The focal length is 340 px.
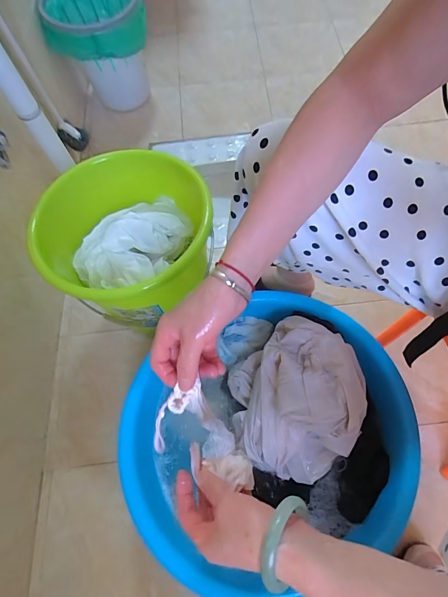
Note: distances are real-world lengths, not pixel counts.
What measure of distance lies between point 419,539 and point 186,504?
1.744 feet

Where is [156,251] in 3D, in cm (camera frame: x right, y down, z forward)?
(-13.0, -9.2, 69.0)

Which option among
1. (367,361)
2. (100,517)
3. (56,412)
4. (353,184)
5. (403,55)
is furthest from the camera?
(56,412)

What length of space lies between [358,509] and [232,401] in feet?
0.939

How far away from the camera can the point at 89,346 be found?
0.821 metres

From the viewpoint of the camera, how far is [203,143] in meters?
1.107

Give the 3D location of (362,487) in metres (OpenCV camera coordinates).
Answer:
(0.240, 0.325, 0.544)

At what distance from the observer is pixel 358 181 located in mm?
387

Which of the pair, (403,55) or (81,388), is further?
(81,388)

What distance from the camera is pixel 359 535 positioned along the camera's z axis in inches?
20.01

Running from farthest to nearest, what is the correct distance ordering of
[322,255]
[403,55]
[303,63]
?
[303,63]
[322,255]
[403,55]

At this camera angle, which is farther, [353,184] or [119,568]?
[119,568]

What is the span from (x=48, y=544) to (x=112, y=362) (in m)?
0.366

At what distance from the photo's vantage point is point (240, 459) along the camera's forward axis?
343 mm

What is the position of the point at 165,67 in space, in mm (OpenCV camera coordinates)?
(-184, -763, 1167)

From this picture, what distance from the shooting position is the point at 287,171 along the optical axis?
0.311 m

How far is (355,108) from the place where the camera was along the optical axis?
0.979ft

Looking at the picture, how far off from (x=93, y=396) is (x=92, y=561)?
0.317m

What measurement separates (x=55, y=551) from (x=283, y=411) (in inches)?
21.46

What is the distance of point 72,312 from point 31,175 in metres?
0.359

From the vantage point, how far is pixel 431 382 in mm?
712

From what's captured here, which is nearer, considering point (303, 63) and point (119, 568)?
point (119, 568)

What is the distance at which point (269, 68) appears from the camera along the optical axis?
1.235m
